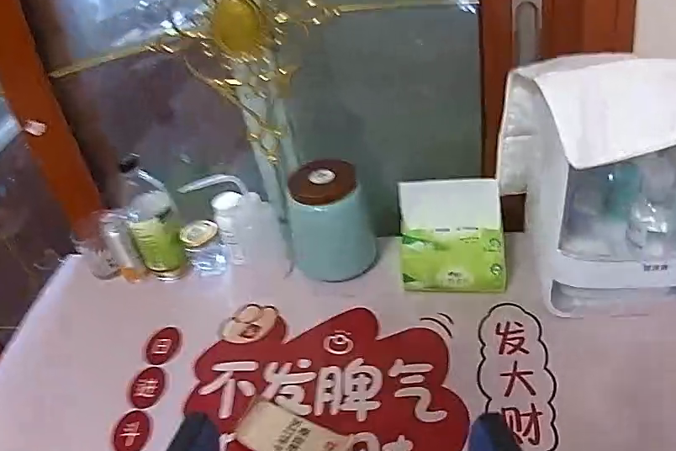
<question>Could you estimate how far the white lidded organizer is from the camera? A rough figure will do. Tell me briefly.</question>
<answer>I'd estimate 458 millimeters.</answer>
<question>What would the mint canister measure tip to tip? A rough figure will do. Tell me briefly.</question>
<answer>I'd guess 160 millimeters.</answer>
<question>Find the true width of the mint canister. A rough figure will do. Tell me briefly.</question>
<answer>Probably around 103 millimeters.</answer>
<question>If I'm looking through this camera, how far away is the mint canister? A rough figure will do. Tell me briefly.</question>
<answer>It's 618 millimeters away.</answer>
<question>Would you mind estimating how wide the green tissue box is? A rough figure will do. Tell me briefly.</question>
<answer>Looks like 126 millimeters.</answer>
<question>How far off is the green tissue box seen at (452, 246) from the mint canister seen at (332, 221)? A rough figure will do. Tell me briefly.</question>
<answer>Straight line: 148 millimeters.</answer>
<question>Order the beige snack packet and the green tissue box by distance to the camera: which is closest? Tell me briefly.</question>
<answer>It looks like the beige snack packet is nearer.</answer>
